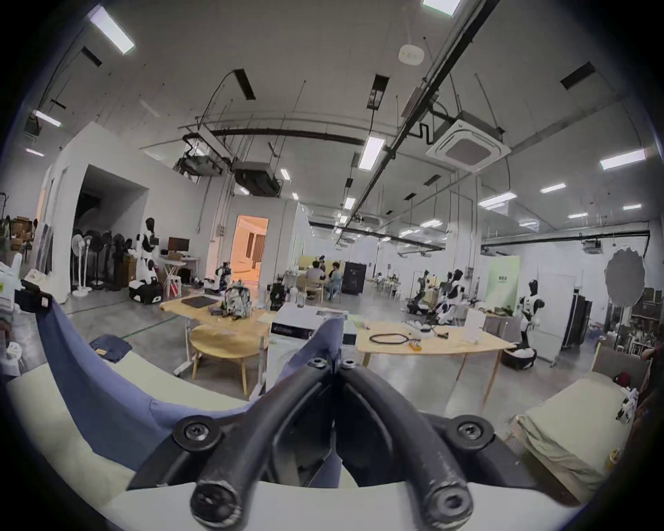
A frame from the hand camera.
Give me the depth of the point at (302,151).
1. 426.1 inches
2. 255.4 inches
2
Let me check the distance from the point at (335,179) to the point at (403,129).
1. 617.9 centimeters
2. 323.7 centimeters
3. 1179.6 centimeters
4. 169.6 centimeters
1
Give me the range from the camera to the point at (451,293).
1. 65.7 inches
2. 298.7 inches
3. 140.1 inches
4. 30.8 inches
3
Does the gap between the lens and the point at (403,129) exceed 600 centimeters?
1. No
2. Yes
1
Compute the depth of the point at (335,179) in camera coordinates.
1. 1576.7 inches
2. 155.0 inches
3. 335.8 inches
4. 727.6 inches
3
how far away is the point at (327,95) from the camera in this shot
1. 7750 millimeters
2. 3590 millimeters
2
